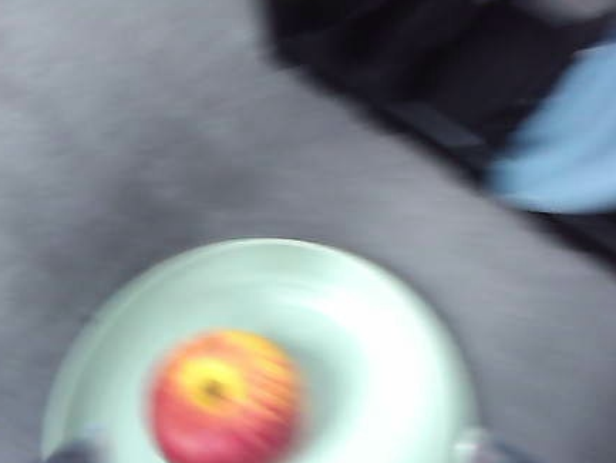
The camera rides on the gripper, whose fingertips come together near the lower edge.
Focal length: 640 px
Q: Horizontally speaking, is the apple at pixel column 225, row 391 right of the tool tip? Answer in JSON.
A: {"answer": false}
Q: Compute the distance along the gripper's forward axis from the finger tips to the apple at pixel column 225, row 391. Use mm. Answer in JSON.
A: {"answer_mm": 120}
